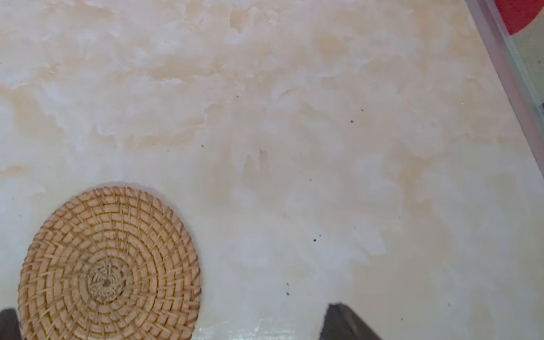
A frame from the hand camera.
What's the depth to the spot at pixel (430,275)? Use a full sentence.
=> The estimated depth of the spot at pixel (430,275) from the camera is 27.8 cm.
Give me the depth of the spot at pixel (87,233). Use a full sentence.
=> From the lens, the spot at pixel (87,233) is about 22.7 cm away.
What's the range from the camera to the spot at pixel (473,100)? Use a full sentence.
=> Judging by eye, the spot at pixel (473,100) is 32.5 cm from the camera.
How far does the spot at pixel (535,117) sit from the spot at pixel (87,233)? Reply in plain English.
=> Straight-line distance, the spot at pixel (87,233) to the spot at pixel (535,117): 35.3 cm.
